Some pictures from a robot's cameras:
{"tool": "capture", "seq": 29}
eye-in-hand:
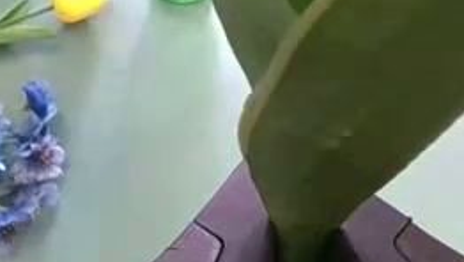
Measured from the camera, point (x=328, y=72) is 66mm away.
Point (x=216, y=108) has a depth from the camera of 417mm.
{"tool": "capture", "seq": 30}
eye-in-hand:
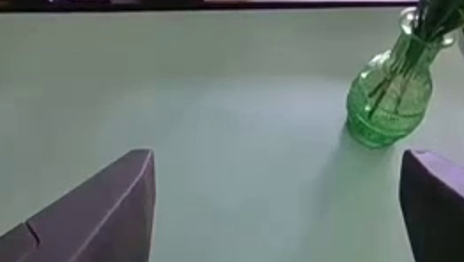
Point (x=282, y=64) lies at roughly 605mm from the camera.
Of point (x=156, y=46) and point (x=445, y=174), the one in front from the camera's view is point (x=445, y=174).
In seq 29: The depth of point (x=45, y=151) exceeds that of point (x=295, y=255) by 289mm.
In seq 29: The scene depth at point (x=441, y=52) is 61mm.
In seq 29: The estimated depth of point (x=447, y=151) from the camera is 388mm.
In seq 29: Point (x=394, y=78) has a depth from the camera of 64mm.
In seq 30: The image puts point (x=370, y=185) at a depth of 530mm.
